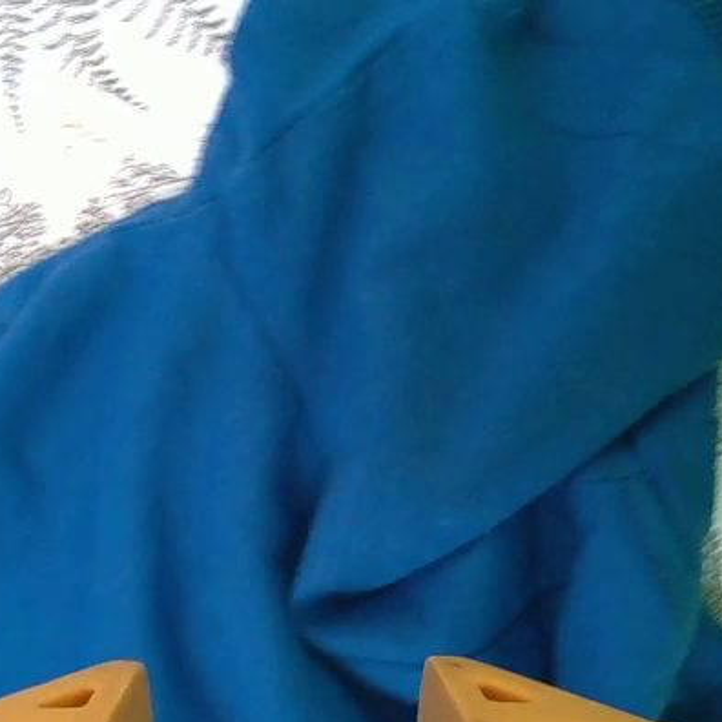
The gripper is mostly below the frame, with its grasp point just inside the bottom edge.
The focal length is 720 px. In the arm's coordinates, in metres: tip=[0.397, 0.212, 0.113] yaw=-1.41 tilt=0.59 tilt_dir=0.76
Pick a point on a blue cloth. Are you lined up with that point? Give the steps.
Blue cloth: at (358, 411)
Spot straight below the gripper: (384, 607)
Offset right in the picture ~ -0.007 m
Offset up in the picture ~ 0.041 m
Picture right, in the arm's axes = (cos(yaw), sin(yaw)) = (cos(-1.41), sin(-1.41)) = (0.160, -0.987)
Picture up, in the arm's axes = (-sin(yaw), cos(yaw)) = (0.987, 0.160)
Move = offset right * picture right + offset up * picture up = -0.007 * (0.160, -0.987) + 0.041 * (0.987, 0.160) = (0.039, 0.013) m
Target = tip + move = (0.397, 0.212) + (0.039, 0.013) = (0.436, 0.225) m
Distance to move = sqrt(0.039**2 + 0.013**2) = 0.041 m
Lined up (within 0.02 m)? 0.041 >= 0.02, so no
